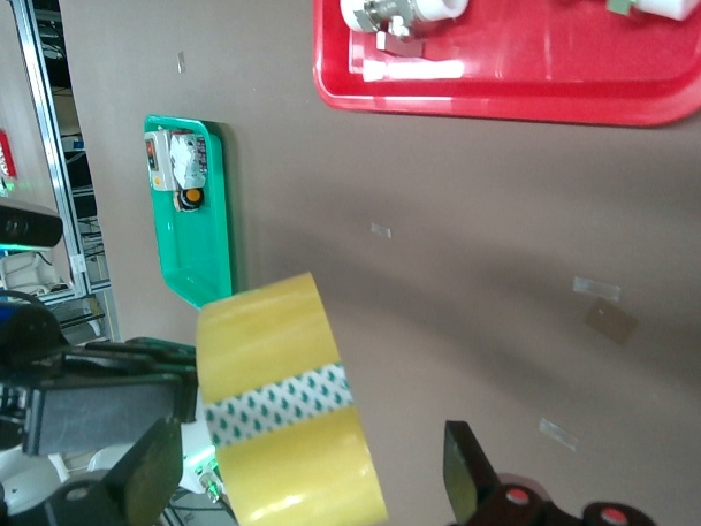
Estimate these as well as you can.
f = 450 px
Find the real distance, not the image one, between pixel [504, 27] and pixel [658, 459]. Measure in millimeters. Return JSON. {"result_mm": 325}
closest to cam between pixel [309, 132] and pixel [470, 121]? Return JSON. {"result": "pixel [470, 121]"}
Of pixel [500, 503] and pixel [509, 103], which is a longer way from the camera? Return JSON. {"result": "pixel [509, 103]"}
